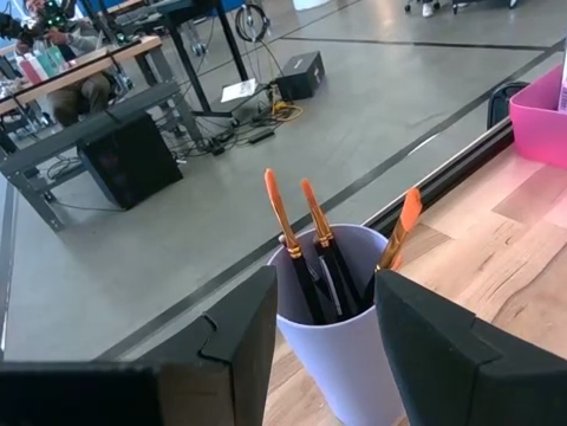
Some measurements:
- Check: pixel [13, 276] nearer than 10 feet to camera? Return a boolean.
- True
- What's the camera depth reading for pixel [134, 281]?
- 6.2 feet.
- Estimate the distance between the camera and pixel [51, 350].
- 5.5 feet.
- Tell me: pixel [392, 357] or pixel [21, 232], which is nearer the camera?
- Pixel [392, 357].
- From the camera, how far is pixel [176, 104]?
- 8.8 feet.
